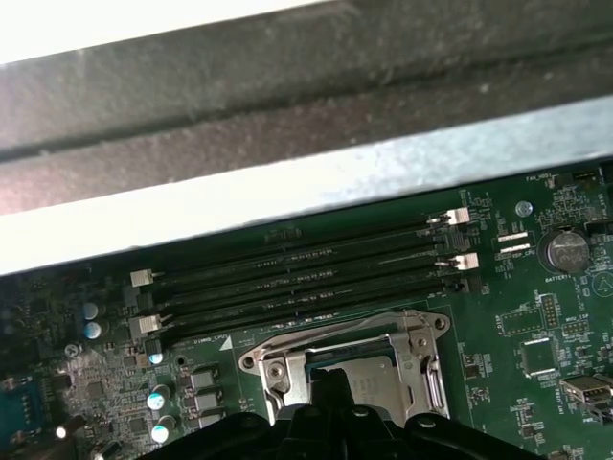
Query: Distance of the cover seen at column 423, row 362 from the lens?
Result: The depth is 17.8 cm.
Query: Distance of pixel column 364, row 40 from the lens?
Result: The depth is 3.4 cm.
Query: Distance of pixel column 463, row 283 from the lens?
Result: The depth is 17.1 cm.
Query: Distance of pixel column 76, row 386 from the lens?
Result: The depth is 18.1 cm.
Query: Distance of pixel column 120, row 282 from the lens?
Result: The depth is 18.2 cm.
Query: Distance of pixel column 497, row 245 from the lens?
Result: The depth is 18.5 cm.
